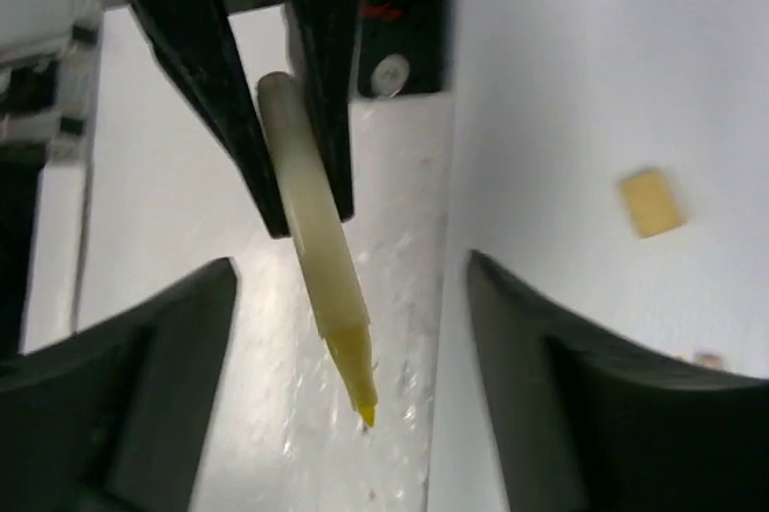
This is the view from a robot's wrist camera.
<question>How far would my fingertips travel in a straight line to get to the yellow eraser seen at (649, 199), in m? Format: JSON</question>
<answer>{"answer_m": 0.209}</answer>
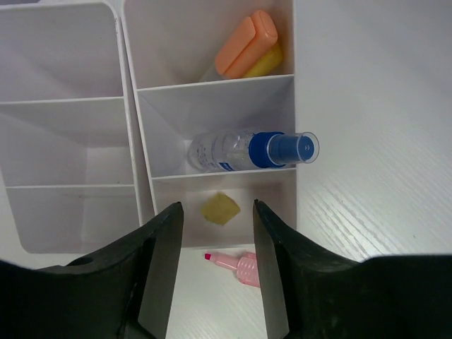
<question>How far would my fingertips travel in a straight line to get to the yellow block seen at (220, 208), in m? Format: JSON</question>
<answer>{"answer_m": 0.106}</answer>
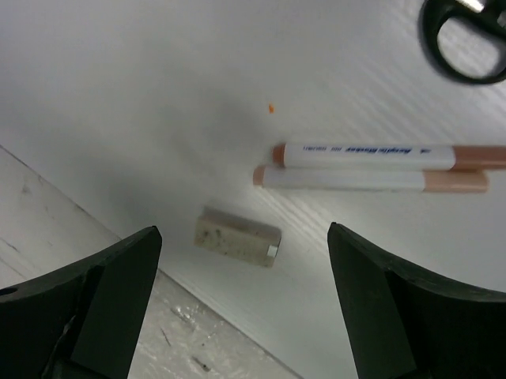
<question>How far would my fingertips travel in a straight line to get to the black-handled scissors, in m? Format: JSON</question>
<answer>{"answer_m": 0.148}</answer>
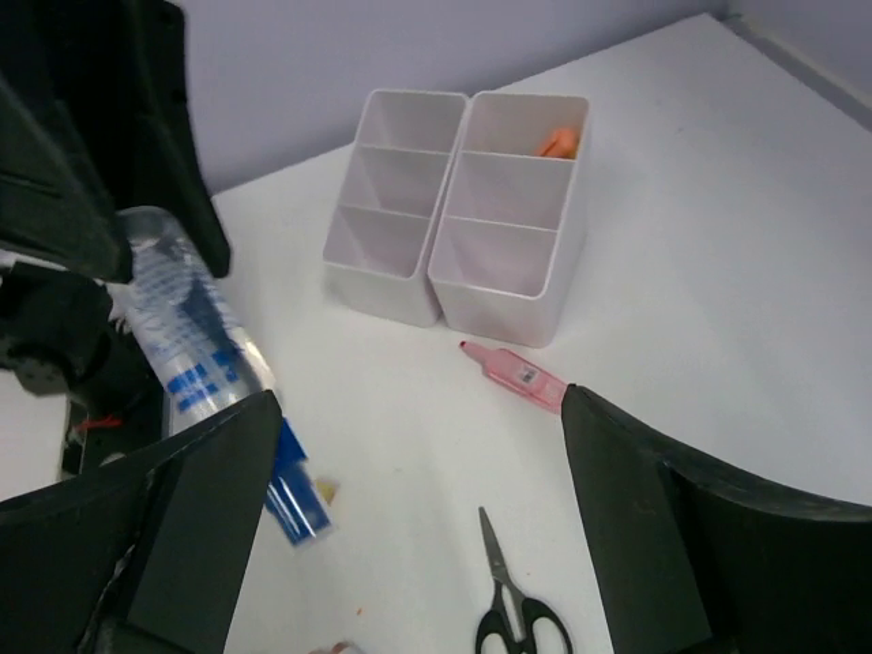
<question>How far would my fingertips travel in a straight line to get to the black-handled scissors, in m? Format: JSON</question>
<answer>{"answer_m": 0.248}</answer>
